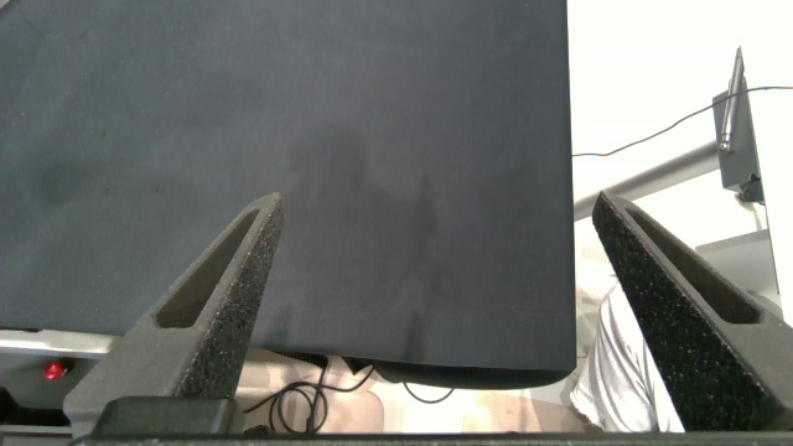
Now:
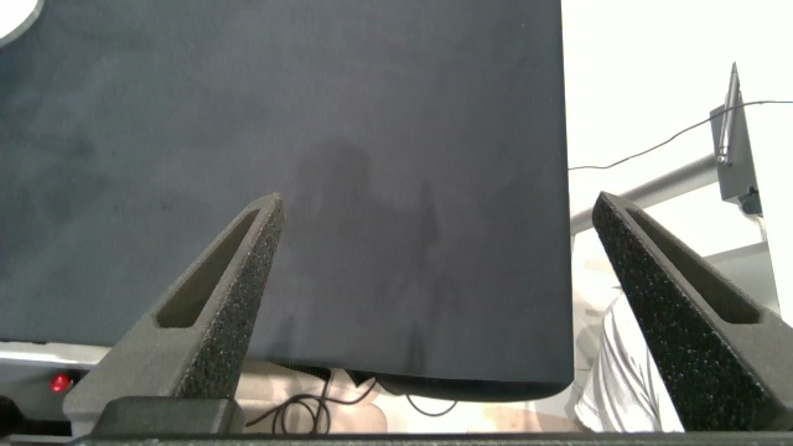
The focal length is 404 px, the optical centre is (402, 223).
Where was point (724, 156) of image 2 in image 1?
[726, 143]
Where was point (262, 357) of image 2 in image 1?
[259, 345]
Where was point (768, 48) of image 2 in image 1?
[776, 33]
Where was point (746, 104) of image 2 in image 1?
[750, 90]
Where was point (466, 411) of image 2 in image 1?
[462, 398]
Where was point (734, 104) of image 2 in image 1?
[737, 90]
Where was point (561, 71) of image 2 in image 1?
[566, 54]
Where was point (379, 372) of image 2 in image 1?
[377, 359]
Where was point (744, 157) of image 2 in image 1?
[746, 145]
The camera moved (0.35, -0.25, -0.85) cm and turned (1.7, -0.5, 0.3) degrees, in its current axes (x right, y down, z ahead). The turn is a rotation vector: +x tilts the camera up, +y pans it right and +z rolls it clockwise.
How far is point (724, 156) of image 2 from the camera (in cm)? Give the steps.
Match in image 1: (726, 143)
Lens distortion: small
With the camera's turn undone = (726, 143) rotated by (-1.7, 0.5, -0.3) degrees = (730, 153)
Shift in x = 730 − 724 = 6 px, too small to triangulate
Depth ≈ 61.1 cm
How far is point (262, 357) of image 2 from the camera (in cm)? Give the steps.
Match in image 1: (259, 345)
Lens distortion: small
With the camera's turn undone = (259, 345) rotated by (-1.7, 0.5, -0.3) degrees = (262, 359)
Shift in y = 359 − 357 = 2 px, too small to triangulate
Depth ≈ 30.4 cm
